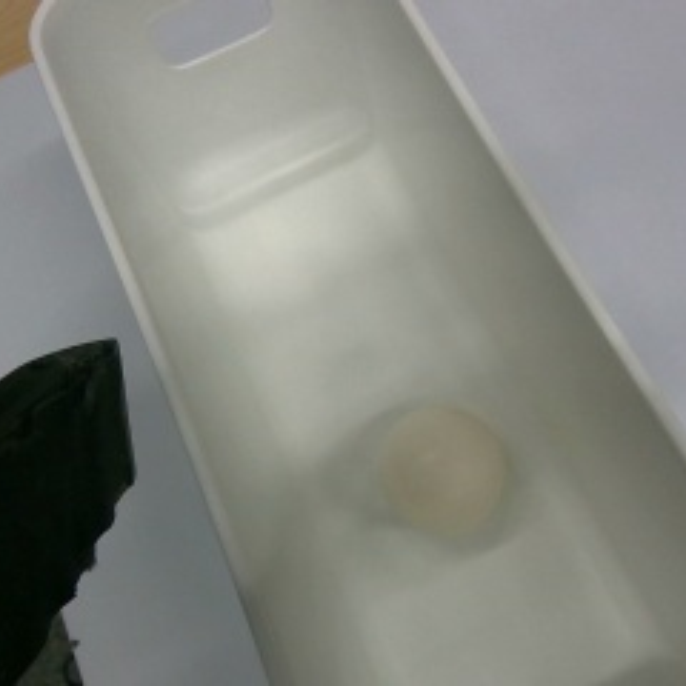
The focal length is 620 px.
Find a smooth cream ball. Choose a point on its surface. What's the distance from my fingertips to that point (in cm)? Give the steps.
Where the fingertips would meet: pixel (430, 384), depth ≈ 11.4 cm
Smooth cream ball: pixel (441, 461), depth ≈ 21.8 cm
Forward = object depth − fingertip depth = 21.8 − 11.4 = 10.4 cm
Right of the fingertips ≈ 1.3 cm
Down from the fingertips ≈ 3.4 cm
Straight-line distance = √(forward² + right² + down²) = √(10.4² + 1.3² + 3.4²) = 11.0 cm
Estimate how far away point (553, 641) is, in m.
0.199
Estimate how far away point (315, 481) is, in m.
0.221
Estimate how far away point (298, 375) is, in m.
0.233
